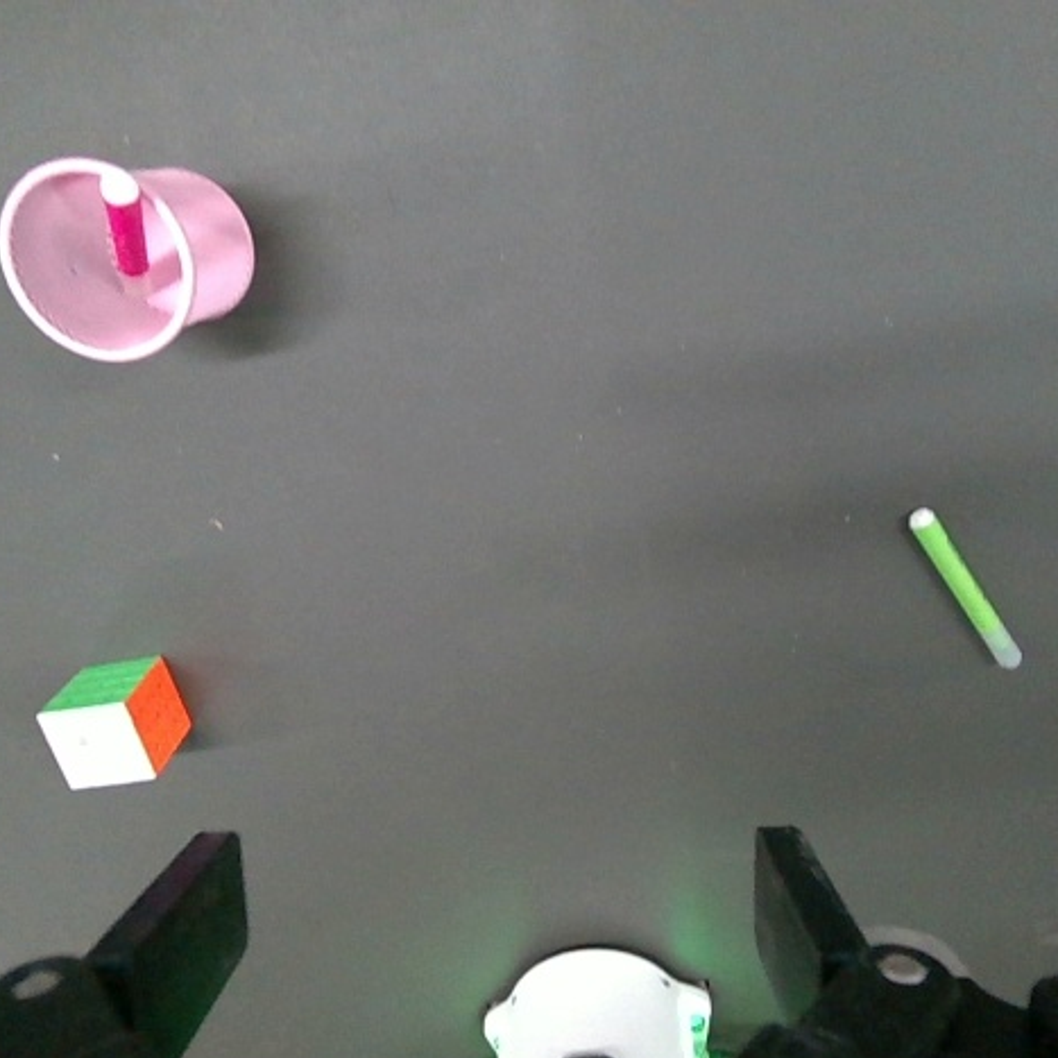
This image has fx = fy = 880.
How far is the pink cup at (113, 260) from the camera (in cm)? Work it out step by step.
Actual span ≈ 12.1 cm
Edge pixels: (1, 260), (252, 260)
Apparent span = 252 − 1 = 251 px
Depth = focal length × actual span / apparent span = 880 × 12.1 / 251 = 42.4 cm
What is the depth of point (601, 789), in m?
0.637
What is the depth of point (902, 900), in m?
0.673
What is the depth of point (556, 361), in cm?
51.3
